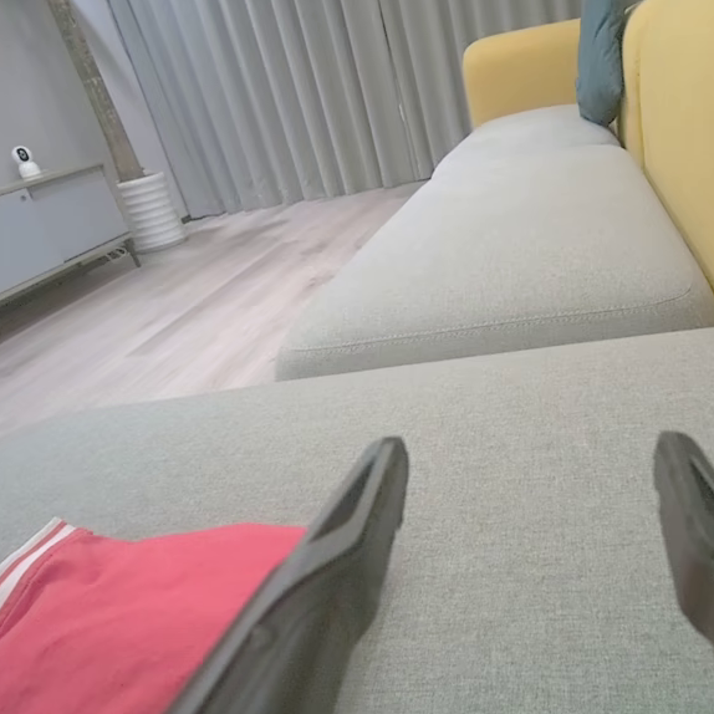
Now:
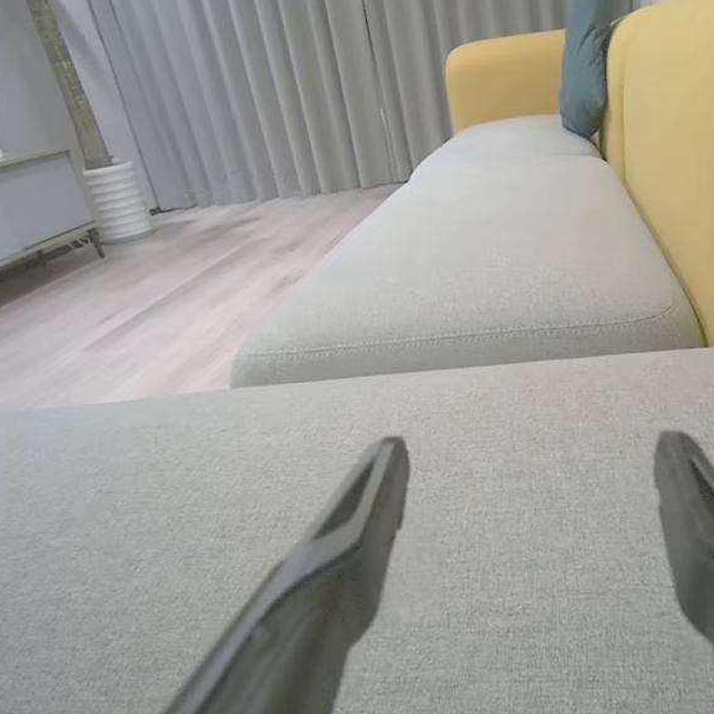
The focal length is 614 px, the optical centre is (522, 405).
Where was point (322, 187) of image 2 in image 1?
[346, 188]
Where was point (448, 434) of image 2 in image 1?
[482, 413]
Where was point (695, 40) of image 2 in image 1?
[706, 27]
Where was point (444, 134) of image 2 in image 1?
[464, 130]
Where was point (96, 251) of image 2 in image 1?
[132, 261]
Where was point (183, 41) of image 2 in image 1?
[206, 52]
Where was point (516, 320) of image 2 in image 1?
[541, 308]
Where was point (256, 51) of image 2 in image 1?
[277, 57]
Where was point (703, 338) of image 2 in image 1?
out of view
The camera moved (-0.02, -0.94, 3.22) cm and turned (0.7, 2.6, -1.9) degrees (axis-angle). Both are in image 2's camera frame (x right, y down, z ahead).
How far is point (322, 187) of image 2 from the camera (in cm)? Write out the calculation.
Match in image 1: (346, 188)
Lens distortion: small
Without the rotation = (346, 188) rotated by (-0.7, -2.6, 1.9) degrees = (324, 187)
Disparity in x = 324 − 322 = 2 px, too small to triangulate
Depth ≈ 380.6 cm
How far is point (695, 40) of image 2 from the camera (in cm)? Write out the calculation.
Match in image 1: (706, 27)
Lens distortion: small
Without the rotation = (706, 27) rotated by (-0.7, -2.6, 1.9) degrees = (687, 48)
Disparity in x = 687 − 695 = -8 px, too small to triangulate
Depth ≈ 72.2 cm
